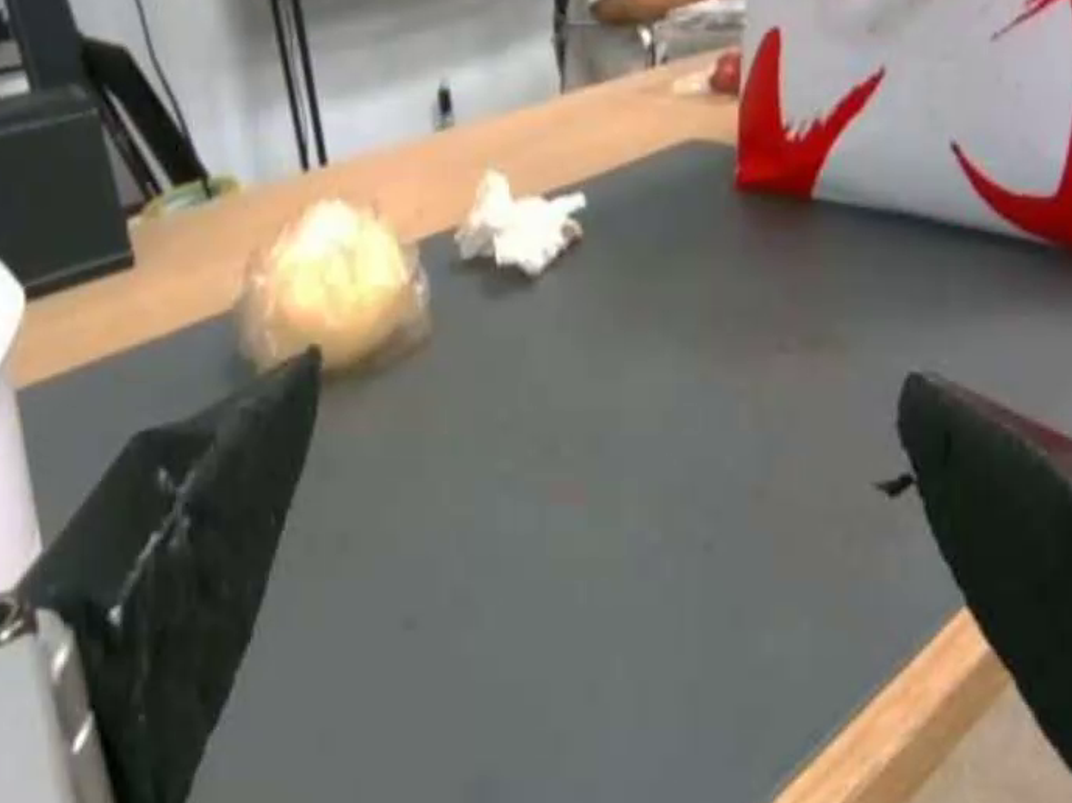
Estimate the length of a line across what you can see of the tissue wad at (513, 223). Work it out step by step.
Real size ≈ 6.5 cm
Opposite edges: (469, 212), (574, 240)
Size in pixels = √((574 - 469)² + (240 - 212)²) = 109 px
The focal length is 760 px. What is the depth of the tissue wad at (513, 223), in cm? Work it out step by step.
Distance = focal length · real size / size in pixels = 760 · 6.5 / 109 = 45.3 cm
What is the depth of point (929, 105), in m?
0.391
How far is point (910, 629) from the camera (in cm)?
22.0
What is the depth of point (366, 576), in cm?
26.1
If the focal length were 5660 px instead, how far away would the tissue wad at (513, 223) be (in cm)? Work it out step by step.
Distance = focal length · real size / size in pixels = 5660 · 6.5 / 109 = 337.5 cm
